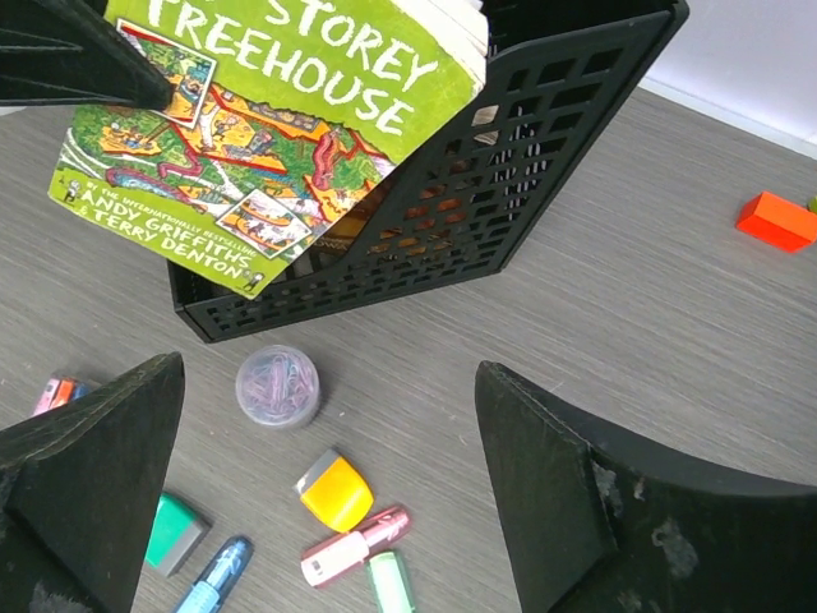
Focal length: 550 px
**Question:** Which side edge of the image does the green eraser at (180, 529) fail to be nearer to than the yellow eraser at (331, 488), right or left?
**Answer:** Right.

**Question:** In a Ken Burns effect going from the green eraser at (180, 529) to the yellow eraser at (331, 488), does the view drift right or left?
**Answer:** Right.

